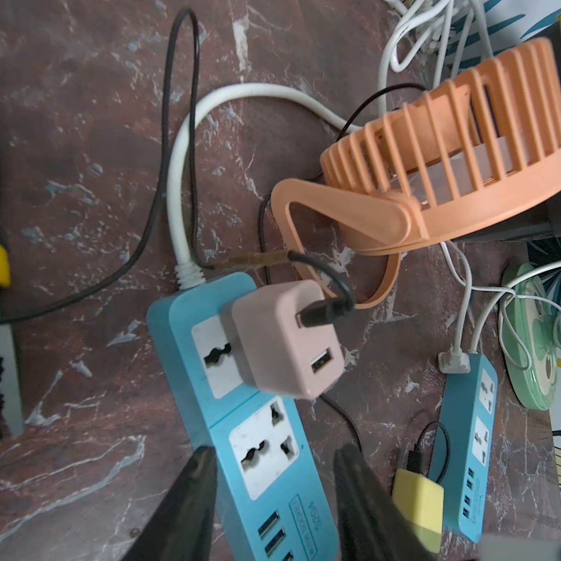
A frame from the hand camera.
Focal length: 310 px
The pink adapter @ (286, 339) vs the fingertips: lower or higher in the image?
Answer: In the image, the pink adapter @ (286, 339) appears higher than the fingertips.
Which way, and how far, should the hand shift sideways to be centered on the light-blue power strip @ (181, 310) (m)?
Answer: Best guess: 0.040 m left.
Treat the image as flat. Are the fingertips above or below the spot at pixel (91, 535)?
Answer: The fingertips appear above the spot at pixel (91, 535) in the image.
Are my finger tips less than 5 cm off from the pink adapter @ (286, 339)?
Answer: yes
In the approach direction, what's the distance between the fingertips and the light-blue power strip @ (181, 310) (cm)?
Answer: 5.5 cm or so.
